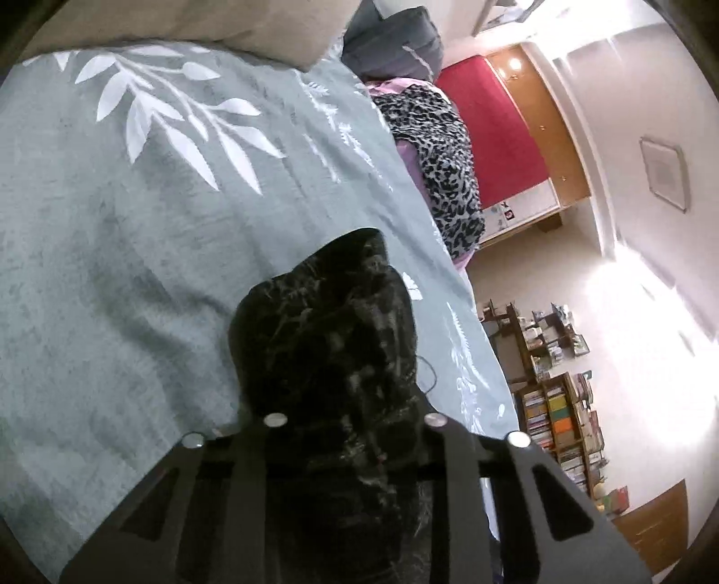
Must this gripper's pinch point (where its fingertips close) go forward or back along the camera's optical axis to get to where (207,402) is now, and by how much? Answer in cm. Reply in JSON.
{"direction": "back", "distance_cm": 3.9}

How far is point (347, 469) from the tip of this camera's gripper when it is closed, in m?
0.065

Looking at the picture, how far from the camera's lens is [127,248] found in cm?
8.1

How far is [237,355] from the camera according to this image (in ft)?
0.346

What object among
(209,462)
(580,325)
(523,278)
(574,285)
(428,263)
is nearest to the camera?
(209,462)

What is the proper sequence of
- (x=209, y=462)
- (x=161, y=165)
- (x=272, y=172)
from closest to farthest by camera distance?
(x=209, y=462)
(x=161, y=165)
(x=272, y=172)

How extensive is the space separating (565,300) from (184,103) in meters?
4.456

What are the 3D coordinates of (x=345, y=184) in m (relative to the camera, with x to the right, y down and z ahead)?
(-0.011, -0.126, 0.293)

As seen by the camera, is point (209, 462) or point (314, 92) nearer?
point (209, 462)

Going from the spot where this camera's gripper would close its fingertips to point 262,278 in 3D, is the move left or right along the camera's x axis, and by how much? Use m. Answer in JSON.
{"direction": "left", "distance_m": 0.049}

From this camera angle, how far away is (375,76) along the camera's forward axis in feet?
3.350

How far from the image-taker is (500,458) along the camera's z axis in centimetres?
6.8

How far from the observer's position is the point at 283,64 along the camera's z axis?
0.802 ft

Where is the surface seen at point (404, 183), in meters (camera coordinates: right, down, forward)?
(0.099, -0.231, 0.526)

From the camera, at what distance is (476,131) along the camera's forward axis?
2615 millimetres

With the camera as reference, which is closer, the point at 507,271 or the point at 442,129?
the point at 442,129

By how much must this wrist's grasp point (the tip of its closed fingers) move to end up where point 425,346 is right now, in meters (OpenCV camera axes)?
(0.097, 0.033, 0.239)

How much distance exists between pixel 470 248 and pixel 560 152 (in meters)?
3.489

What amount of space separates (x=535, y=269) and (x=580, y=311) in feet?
4.636

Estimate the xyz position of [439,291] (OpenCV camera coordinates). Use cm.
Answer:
(16.9, -1.1, 54.3)

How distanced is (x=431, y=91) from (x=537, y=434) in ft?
9.573

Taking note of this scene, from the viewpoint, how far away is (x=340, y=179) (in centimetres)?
28.2

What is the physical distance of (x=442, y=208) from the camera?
0.920 m

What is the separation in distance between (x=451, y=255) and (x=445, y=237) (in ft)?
0.260

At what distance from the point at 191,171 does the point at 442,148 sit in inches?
39.09

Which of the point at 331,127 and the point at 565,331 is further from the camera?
the point at 565,331

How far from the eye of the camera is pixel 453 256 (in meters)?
1.011
